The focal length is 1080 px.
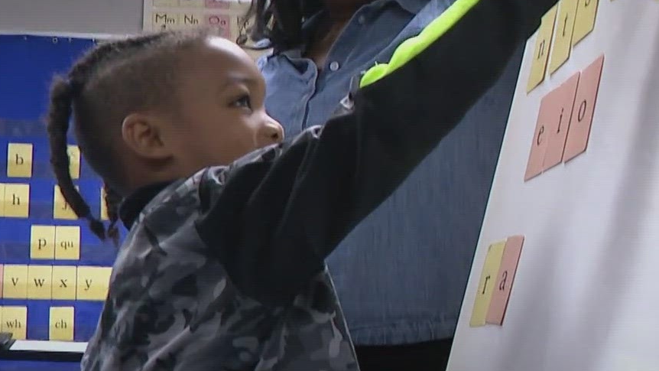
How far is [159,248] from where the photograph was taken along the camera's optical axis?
0.79 m

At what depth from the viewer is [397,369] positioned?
1.00m

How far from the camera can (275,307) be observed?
0.76 m

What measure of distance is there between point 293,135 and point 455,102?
0.39m

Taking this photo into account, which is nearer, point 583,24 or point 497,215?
point 583,24

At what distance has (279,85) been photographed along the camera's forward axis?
43.9 inches

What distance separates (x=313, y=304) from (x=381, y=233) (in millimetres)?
237

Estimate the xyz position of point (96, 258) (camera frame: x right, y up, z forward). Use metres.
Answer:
(-0.45, -0.14, 2.16)

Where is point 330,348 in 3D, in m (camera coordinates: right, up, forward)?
(0.00, -0.12, 0.77)

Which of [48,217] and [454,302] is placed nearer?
[454,302]

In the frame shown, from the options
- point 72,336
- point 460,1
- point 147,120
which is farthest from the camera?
point 72,336

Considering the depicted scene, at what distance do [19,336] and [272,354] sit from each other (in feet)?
4.86

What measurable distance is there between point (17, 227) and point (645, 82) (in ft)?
5.71

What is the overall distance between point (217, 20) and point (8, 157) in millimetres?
558

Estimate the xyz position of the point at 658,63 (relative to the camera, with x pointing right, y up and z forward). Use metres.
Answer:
(0.19, 0.07, 0.60)

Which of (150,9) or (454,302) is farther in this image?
(150,9)

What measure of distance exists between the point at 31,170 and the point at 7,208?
9cm

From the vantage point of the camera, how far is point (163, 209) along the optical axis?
31.7 inches

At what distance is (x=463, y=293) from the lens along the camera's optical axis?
1013mm

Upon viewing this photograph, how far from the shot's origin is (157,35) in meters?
1.00

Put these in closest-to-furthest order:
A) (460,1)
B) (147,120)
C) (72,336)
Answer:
(460,1)
(147,120)
(72,336)

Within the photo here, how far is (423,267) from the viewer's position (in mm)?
1010

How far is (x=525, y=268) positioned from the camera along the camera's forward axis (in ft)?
2.63
